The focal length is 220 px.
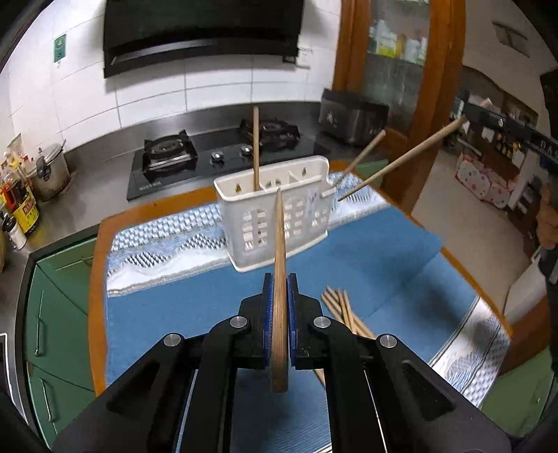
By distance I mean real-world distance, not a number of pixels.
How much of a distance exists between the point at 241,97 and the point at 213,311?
0.99m

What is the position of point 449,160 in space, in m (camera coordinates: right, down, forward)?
(3.620, -1.399, 3.411)

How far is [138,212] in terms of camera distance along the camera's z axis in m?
0.46

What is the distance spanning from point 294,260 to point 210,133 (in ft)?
2.66

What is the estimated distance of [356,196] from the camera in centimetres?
53.3

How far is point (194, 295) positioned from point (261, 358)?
0.28 meters

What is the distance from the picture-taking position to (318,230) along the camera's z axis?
38.8 centimetres

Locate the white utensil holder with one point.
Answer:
[276,216]

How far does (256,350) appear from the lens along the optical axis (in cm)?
6.8

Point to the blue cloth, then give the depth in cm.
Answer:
(366,265), 37.1 cm

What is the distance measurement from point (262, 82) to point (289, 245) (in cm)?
94.1

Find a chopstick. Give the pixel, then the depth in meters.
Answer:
[279, 251], 0.143 meters

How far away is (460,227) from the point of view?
1825 mm

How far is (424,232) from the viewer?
1.417 feet

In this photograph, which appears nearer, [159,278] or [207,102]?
[159,278]

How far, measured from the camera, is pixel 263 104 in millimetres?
980

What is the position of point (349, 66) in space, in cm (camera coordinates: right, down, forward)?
(39.6, -91.8, 94.7)

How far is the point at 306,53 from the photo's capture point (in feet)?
2.88

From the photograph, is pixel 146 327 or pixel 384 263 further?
pixel 384 263

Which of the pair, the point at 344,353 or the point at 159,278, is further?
the point at 159,278
